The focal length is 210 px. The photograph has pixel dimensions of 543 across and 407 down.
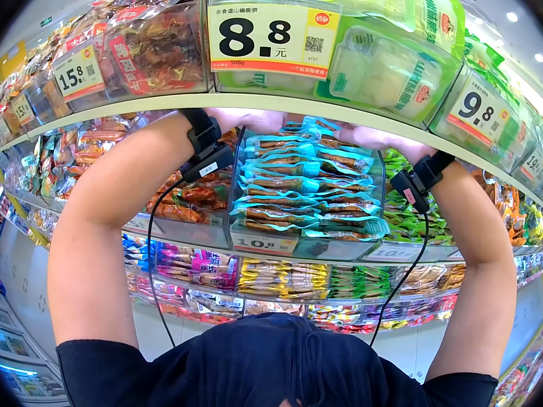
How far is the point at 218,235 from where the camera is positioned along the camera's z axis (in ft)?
1.052

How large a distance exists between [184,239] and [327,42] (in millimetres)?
332

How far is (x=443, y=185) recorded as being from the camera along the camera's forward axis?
7.27 inches

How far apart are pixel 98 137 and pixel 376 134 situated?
1.648 feet

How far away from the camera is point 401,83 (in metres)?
0.125

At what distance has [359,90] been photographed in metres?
0.144

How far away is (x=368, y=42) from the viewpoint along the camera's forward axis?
10.4 centimetres

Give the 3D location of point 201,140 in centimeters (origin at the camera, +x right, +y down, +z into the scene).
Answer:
(-7.3, -6.6, 20.2)

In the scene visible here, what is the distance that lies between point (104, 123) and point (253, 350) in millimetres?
528

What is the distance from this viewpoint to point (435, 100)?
127mm

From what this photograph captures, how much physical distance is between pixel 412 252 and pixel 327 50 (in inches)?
12.54

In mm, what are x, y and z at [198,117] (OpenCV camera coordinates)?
(-75, -88, 192)

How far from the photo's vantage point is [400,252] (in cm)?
28.6

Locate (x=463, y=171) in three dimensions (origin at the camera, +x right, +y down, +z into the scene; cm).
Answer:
(22.1, -4.0, 16.2)

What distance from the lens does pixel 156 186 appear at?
0.193m

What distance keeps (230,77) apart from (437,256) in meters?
0.455

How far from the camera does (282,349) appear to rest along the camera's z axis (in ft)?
0.680
